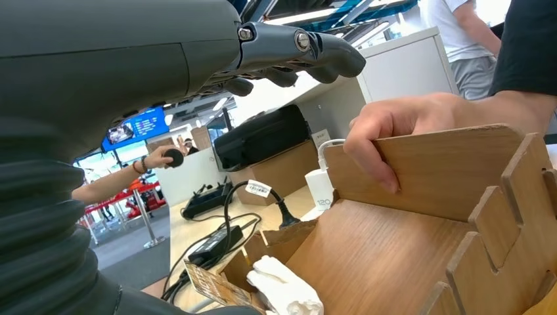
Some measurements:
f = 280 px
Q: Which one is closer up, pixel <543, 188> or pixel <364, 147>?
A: pixel <543, 188>
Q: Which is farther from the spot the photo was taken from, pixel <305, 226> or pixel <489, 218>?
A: pixel <305, 226>
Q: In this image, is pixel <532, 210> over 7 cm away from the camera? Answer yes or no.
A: yes
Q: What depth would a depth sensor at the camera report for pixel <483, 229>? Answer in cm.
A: 11.8 cm
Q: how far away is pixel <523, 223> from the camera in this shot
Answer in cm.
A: 12.7 cm
